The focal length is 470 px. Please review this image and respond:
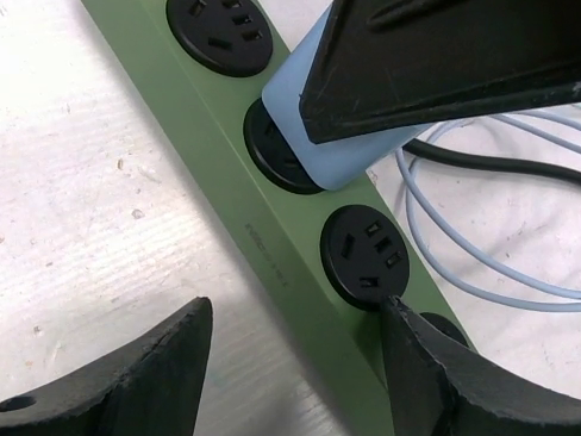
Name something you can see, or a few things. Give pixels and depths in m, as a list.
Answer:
- plug (341, 162): 0.137 m
- power strip (161, 73): 0.155 m

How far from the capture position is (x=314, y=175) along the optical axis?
5.73 inches

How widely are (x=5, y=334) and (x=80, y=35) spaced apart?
106mm

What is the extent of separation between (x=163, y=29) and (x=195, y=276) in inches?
3.25

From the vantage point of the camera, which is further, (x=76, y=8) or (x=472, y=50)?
(x=76, y=8)

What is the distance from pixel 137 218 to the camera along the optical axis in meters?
0.17

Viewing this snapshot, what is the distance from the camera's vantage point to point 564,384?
21.0 centimetres

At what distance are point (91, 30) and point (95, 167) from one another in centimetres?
5.3

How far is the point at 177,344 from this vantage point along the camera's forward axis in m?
0.11

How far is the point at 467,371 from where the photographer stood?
0.279ft

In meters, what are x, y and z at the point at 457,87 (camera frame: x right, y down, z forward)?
(0.035, -0.027, 0.095)

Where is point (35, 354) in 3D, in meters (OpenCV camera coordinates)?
(-0.079, 0.042, 0.148)

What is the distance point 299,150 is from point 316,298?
1.87 inches

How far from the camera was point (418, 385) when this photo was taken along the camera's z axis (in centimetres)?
9.6

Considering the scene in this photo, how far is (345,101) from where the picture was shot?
117 mm

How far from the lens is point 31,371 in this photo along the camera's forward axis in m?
0.15

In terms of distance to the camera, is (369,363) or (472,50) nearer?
(472,50)

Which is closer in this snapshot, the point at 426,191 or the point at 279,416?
the point at 279,416
